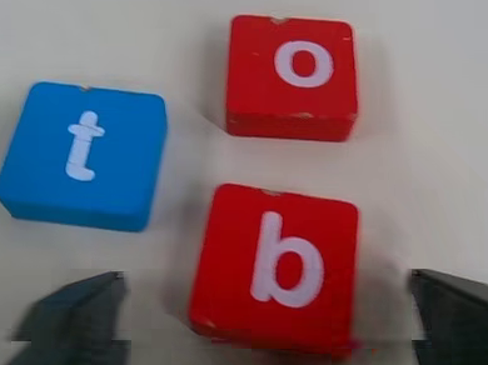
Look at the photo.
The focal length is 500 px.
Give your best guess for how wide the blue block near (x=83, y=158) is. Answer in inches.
1.2 inches
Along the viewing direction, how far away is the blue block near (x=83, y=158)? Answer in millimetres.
103 millimetres
